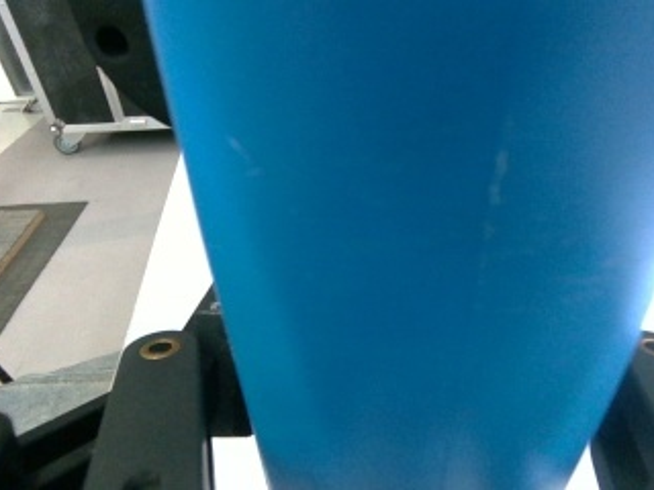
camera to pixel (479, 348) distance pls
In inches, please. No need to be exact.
2 inches
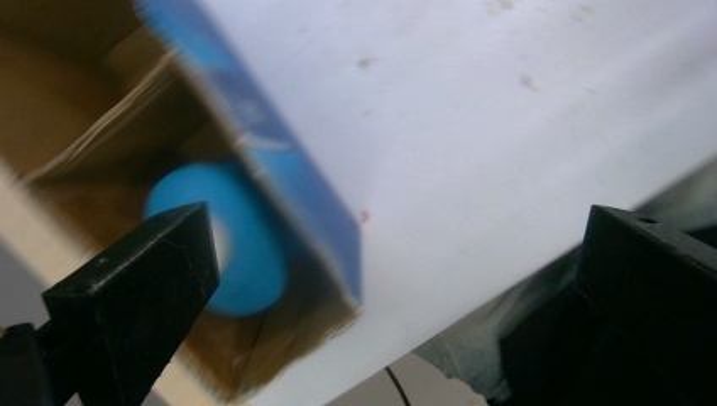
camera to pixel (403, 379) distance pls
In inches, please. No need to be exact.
42 inches
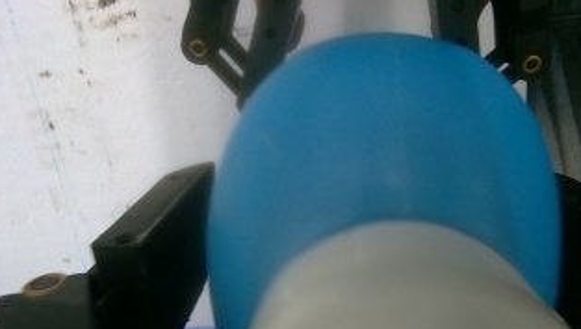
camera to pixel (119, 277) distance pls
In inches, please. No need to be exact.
3 inches
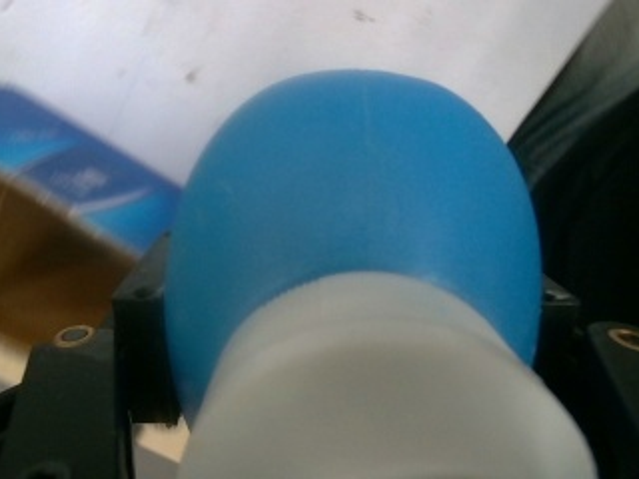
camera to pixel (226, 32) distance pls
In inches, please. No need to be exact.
13 inches
